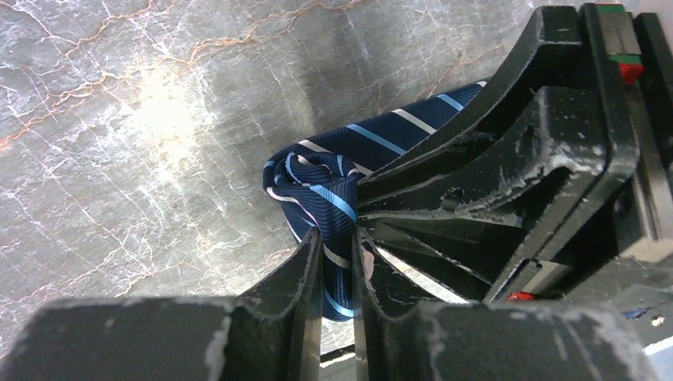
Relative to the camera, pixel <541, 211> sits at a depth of 8.7 cm.
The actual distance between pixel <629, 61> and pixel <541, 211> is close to 4.1 cm.
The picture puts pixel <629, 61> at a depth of 8.2 cm.
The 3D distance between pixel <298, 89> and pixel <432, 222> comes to 8.8 cm.
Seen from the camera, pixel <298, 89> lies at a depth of 16.4 cm.
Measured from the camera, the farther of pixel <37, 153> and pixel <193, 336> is pixel <37, 153>.
